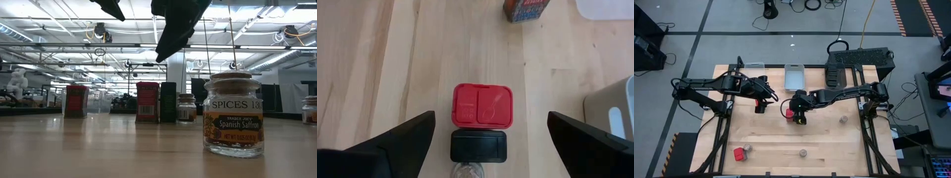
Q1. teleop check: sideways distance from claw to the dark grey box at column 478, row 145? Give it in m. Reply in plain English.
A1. Just about 0.008 m left.

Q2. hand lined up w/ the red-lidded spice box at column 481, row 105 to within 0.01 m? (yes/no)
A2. No.

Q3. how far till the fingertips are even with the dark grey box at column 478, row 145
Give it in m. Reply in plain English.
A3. Something like 0.035 m.

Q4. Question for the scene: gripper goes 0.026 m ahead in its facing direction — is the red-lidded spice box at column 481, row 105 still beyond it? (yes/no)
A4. Yes.

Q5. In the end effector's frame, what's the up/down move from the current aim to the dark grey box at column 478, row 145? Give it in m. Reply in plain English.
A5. Approximately 0.054 m down.

